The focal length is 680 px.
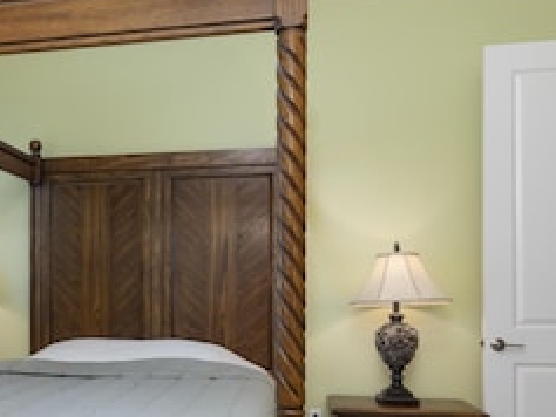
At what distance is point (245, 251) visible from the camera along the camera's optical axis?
12.3ft

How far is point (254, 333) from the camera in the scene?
3694mm

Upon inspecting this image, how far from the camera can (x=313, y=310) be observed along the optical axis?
3803 millimetres

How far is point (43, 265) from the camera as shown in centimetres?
375

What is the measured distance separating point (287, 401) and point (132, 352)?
6.25 ft

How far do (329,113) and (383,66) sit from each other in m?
0.36

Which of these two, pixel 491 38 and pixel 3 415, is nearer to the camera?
pixel 3 415

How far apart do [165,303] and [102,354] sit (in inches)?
21.0

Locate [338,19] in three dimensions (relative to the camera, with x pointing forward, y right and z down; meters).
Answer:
(3.98, 0.28, -1.00)

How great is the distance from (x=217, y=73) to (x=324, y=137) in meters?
0.71

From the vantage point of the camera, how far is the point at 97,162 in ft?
12.6

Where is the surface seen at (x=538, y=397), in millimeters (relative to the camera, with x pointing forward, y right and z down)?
(3542, 1195, 924)

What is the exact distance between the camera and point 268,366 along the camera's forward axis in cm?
369

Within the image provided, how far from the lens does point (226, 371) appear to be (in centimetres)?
311

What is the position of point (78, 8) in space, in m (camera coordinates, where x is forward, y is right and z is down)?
(1.68, -0.50, -0.50)

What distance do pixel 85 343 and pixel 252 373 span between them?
0.94 metres

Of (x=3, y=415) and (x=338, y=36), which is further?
(x=338, y=36)

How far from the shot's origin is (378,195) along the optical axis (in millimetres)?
3884

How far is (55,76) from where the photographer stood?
403cm

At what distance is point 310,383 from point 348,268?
66cm
